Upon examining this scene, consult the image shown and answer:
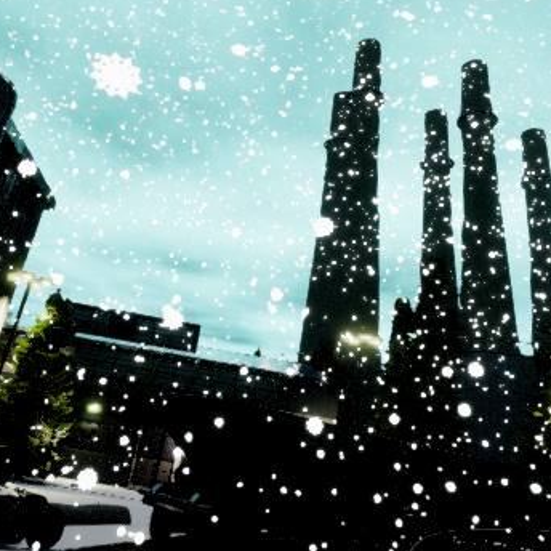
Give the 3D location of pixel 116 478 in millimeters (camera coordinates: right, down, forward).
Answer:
(-9412, 11424, 31613)

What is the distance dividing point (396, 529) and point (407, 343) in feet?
86.3

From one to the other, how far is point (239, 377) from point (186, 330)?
574cm

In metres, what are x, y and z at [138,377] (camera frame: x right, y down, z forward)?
(-8.77, 6.11, 33.37)

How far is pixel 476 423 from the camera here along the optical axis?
45285 millimetres

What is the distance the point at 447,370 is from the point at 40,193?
2915 centimetres

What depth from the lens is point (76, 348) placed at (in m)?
33.1

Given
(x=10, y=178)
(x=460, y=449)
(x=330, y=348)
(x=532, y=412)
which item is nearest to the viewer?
(x=10, y=178)

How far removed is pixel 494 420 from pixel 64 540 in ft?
122

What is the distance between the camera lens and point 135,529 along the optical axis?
786 inches

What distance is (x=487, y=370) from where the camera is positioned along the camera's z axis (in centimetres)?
4610

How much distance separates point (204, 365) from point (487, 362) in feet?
83.8

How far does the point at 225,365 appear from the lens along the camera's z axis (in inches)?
1350

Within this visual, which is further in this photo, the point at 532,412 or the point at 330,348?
the point at 330,348

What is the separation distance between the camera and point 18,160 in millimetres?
26219

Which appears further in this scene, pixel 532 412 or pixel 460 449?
pixel 460 449

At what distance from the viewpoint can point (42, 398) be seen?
89.2ft

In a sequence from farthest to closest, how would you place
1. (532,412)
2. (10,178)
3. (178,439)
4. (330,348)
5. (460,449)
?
(330,348) > (460,449) > (532,412) > (10,178) > (178,439)

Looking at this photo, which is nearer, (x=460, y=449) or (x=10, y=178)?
(x=10, y=178)

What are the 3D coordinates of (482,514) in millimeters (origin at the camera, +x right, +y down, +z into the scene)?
(9830, 11119, 27563)

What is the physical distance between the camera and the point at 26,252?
3106 cm

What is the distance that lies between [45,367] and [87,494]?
6.89m

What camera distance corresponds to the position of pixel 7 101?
20.9 m
